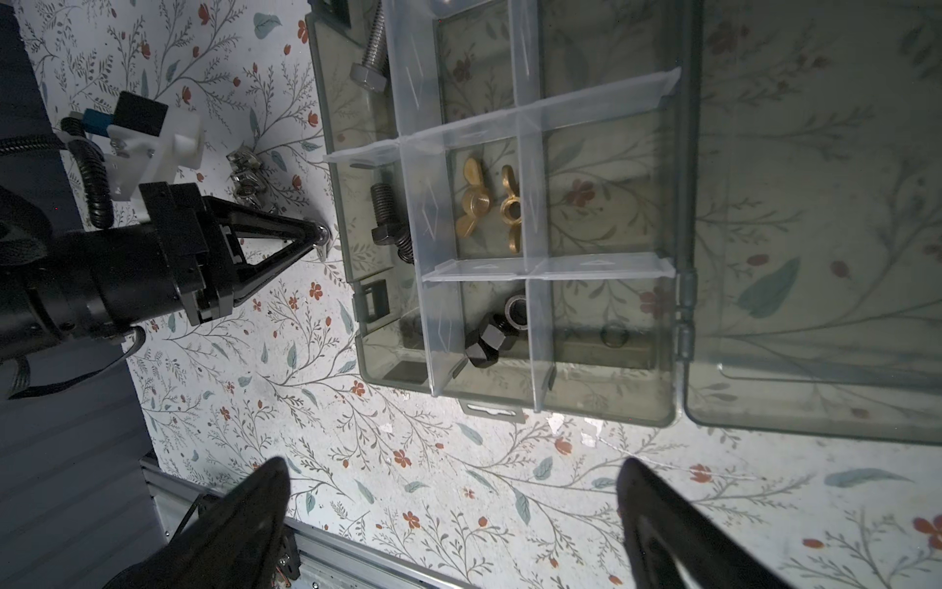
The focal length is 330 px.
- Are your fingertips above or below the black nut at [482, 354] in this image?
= below
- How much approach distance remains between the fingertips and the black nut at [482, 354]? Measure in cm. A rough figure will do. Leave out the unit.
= 12
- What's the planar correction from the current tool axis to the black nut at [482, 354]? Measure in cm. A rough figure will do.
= right by 2, down by 5
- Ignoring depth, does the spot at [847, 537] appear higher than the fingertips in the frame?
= no
